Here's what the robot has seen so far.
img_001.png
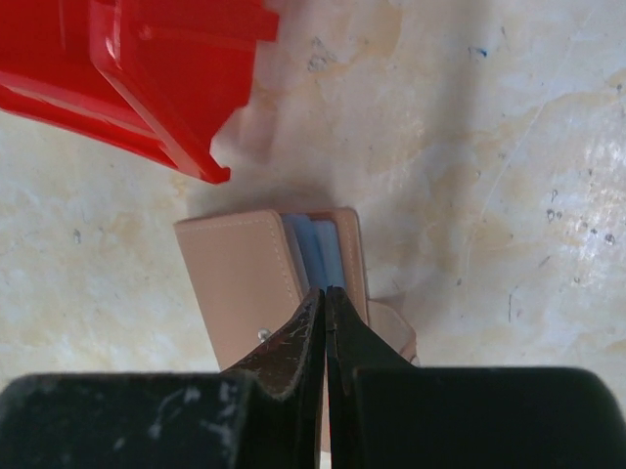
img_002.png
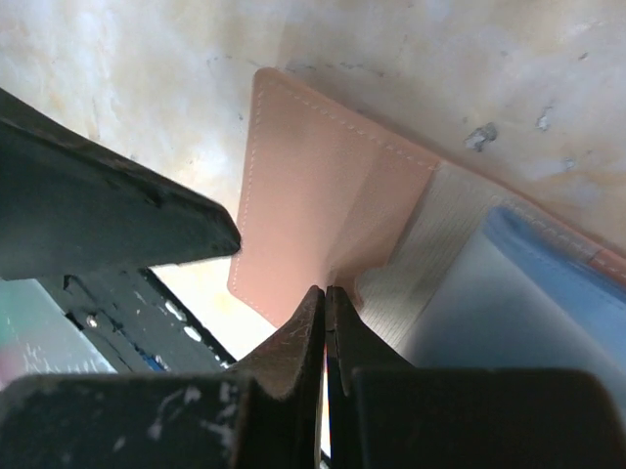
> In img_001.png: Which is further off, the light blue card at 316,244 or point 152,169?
point 152,169
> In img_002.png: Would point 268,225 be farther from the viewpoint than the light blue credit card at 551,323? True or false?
true
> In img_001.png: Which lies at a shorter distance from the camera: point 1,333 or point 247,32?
point 247,32
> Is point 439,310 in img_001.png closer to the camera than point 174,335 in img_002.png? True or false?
true
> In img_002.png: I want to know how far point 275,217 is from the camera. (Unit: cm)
15.6 centimeters
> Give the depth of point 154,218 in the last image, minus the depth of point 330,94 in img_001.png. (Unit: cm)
-6.4 centimeters
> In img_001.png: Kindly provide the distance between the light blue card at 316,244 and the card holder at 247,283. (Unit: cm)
3.7 centimeters
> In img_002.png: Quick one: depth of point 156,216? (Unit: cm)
9.6 centimeters
